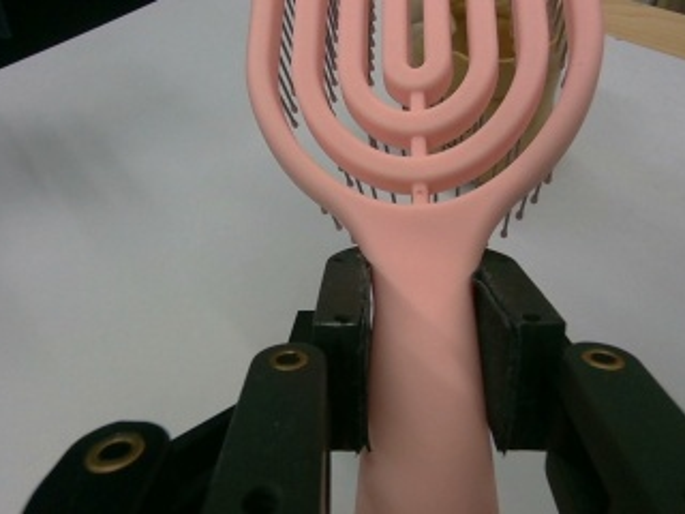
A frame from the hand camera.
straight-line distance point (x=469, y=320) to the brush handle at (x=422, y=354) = 1.1 cm
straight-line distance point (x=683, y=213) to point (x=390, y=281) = 21.4 cm
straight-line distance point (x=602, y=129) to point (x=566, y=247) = 9.7 cm
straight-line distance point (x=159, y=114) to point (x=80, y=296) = 16.4 cm
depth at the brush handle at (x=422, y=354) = 8.3 cm
